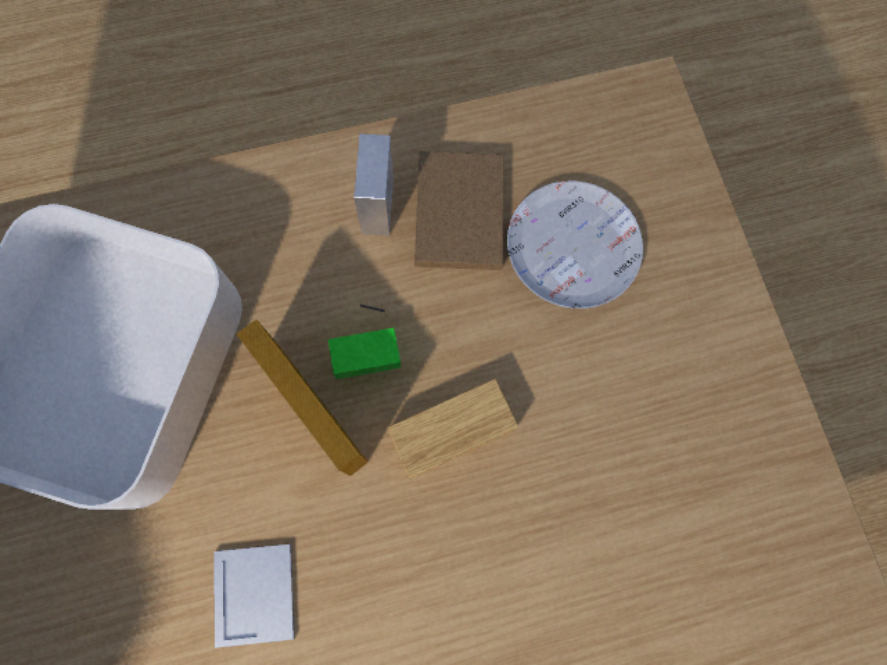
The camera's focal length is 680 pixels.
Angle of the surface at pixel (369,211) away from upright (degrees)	0
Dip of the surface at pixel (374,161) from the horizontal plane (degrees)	0
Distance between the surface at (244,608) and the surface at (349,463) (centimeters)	23.8
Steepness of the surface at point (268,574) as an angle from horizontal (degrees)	0
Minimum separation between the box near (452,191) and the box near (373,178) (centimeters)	3.5
